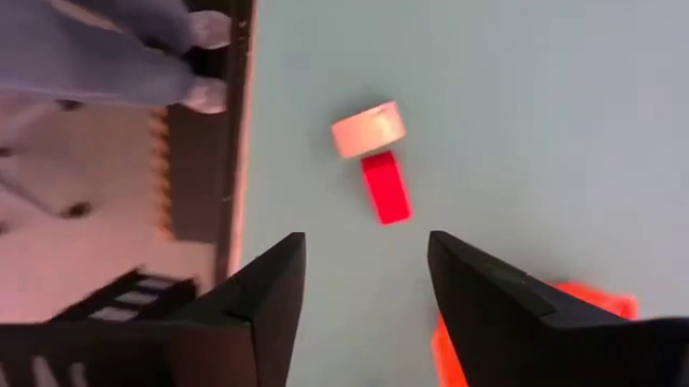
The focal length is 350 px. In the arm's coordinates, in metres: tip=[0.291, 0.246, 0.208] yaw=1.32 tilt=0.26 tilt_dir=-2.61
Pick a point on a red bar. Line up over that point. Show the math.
Red bar: pixel (384, 186)
Where the gripper would land: (397, 174)
Gap right in the picture ≈ -0.010 m
Gap up in the picture ≈ -0.012 m
Picture right, in the arm's axes = (cos(yaw), sin(yaw)) = (cos(1.32), sin(1.32)) = (0.248, 0.969)
Picture up, in the arm's axes = (-sin(yaw), cos(yaw)) = (-0.969, 0.248)
Move = gap right · picture right + gap up · picture up = -0.010 · (0.248, 0.969) + (-0.012) · (-0.969, 0.248) = (0.009, -0.013) m
Target = tip + move = (0.291, 0.246) + (0.009, -0.013) = (0.300, 0.233) m
Length of the move = √(0.009² + (-0.013)²) = 0.016 m
Lined up already (within 0.02 m)? 0.016 < 0.02, so yes
